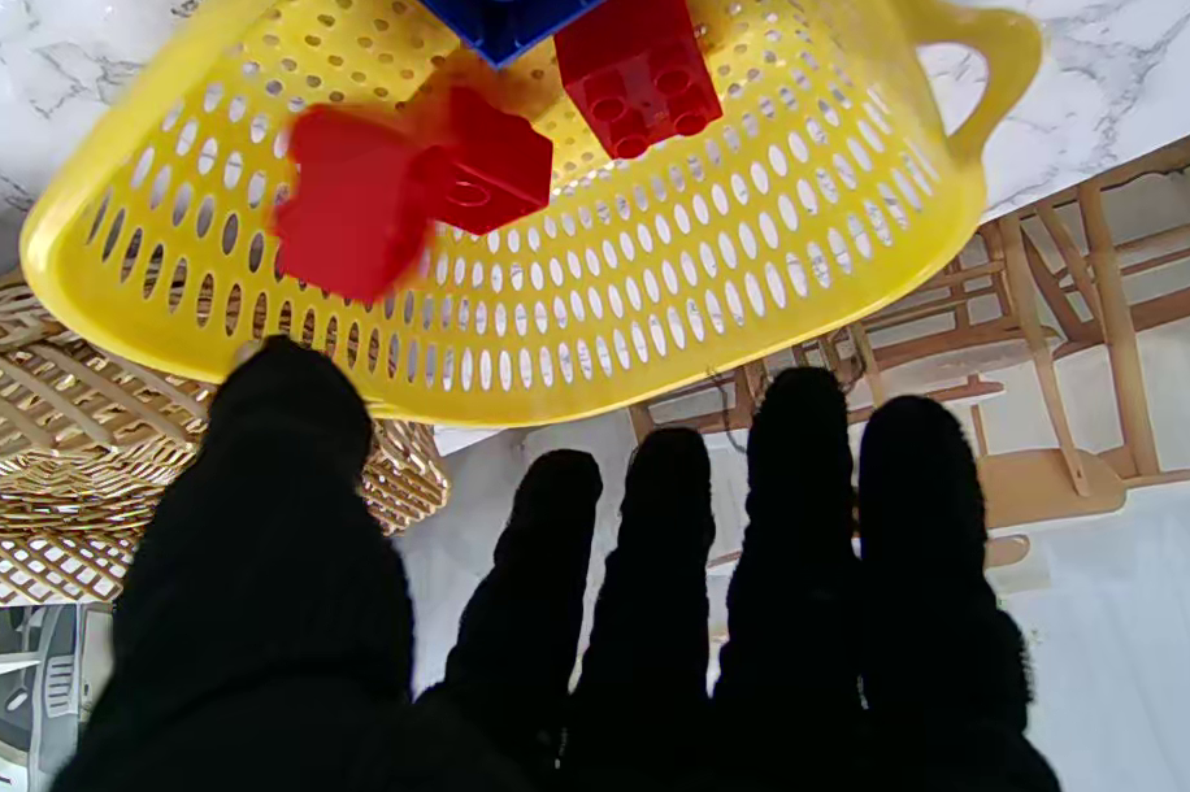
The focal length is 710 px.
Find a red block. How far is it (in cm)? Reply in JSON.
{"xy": [629, 53], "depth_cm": 15.6}
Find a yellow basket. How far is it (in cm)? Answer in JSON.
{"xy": [711, 248], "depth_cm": 21.3}
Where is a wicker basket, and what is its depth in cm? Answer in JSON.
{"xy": [0, 443], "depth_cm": 18.6}
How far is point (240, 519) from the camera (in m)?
0.066
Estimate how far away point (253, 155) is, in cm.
16.9
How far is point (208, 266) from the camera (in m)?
0.164
